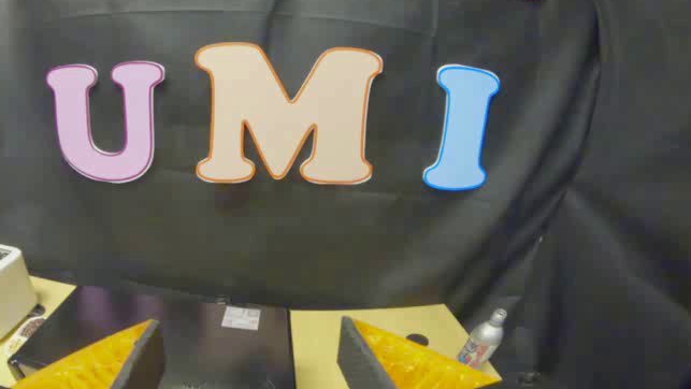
(1) Tell me how far into the scene the toaster oven seen at (206, 379) sits, measured from the camera. (Unit: centimeters)
Solution: 31
(2) Work out which of pixel (238, 372) and the small bottle seen at (483, 339) is closer to the camera.
Solution: pixel (238, 372)
(3) From where this photo was taken, how far away is pixel (504, 154) in centimeters?
Solution: 79
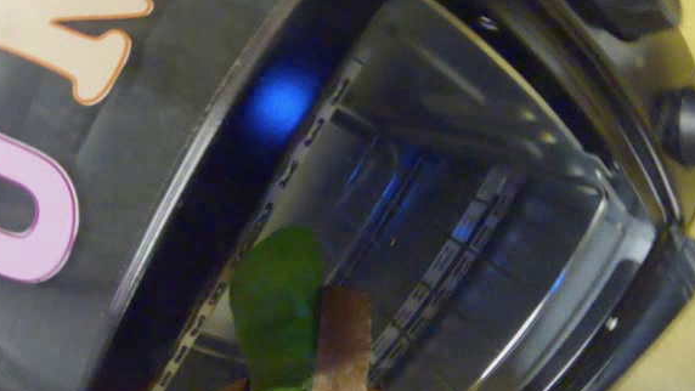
(4) Tell me how far into the scene pixel (91, 81) sits, measured from the camera. (Unit: centimeters)
Solution: 44
(5) From where this photo was taken, how far away is pixel (92, 245) in centimeters?
Solution: 52
